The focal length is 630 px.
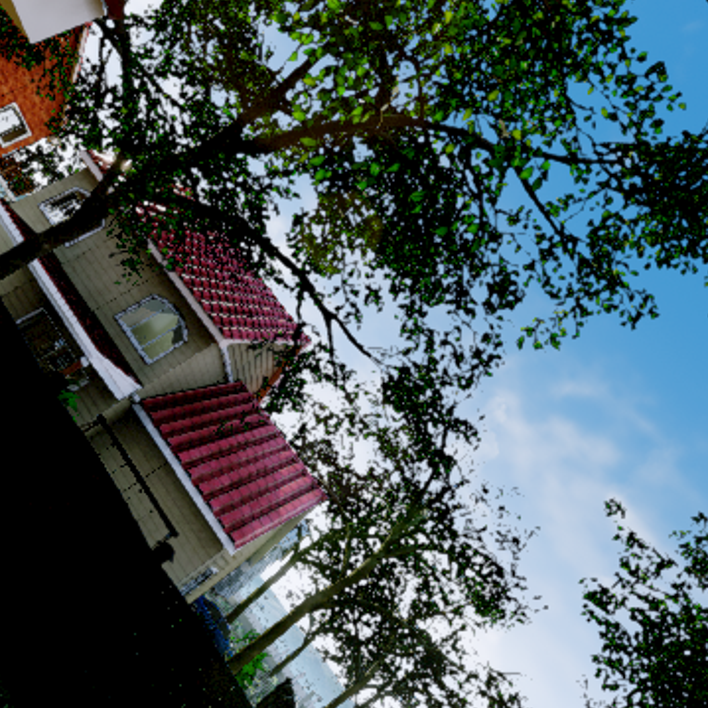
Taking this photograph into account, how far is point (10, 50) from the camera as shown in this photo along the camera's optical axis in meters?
24.6

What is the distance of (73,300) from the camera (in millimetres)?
17035

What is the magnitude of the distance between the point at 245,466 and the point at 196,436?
1.91m

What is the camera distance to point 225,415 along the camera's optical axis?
21013 mm

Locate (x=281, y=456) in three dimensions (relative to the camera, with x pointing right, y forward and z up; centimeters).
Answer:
(-251, 2155, -339)

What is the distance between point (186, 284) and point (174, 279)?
1.41 ft

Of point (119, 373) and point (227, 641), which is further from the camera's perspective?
point (227, 641)

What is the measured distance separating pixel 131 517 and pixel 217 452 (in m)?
10.9

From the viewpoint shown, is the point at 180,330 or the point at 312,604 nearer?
the point at 180,330

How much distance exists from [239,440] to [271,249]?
380 inches

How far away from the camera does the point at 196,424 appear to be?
1981cm

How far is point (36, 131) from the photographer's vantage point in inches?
1117

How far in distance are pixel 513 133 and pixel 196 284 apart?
14.1 m

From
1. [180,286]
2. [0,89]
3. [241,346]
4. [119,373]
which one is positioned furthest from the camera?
[0,89]

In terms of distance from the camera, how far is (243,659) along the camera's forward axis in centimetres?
2141

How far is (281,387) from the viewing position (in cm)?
4029

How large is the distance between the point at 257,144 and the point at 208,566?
12199mm

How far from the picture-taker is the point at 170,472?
61.2 ft

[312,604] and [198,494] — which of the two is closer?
[198,494]

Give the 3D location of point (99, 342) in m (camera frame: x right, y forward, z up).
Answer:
(-6.66, 16.37, 0.36)

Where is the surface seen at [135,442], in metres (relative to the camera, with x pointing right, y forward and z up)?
(-6.56, 18.87, -2.58)

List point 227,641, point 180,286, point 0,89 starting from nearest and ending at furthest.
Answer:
point 180,286
point 0,89
point 227,641

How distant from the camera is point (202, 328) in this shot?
19313 millimetres
